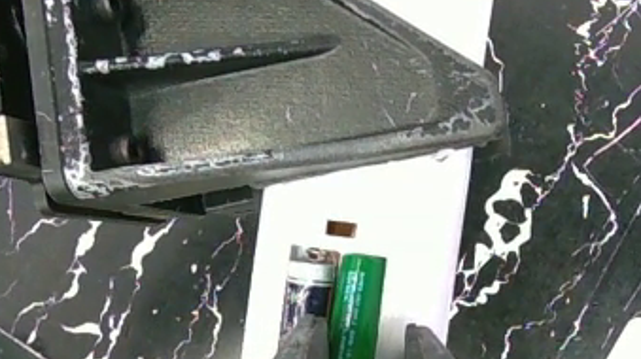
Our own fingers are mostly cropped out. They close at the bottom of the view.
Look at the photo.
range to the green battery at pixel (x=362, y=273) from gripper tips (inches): 0.6
